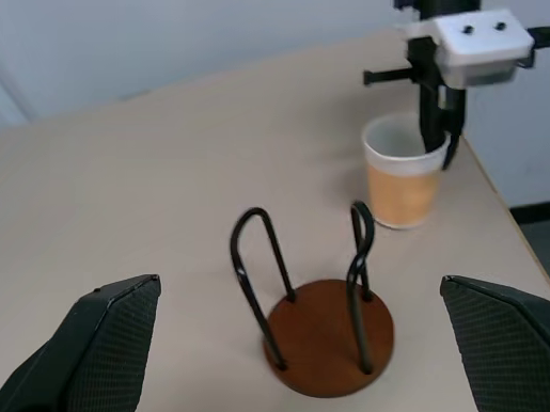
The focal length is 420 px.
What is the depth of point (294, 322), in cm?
34.5
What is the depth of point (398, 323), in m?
0.33
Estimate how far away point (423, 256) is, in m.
0.36
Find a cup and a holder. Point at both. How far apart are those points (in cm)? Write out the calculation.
Cup: at (405, 172), depth ≈ 34.1 cm
Holder: at (329, 335), depth ≈ 33.1 cm
Offset across the image ≈ 14.6 cm
Depth offset = 34.1 - 33.1 = 1.0 cm
Total distance = √(offset across the image² + depth offset²) = √(14.6² + 1.0²) = 14.6 cm
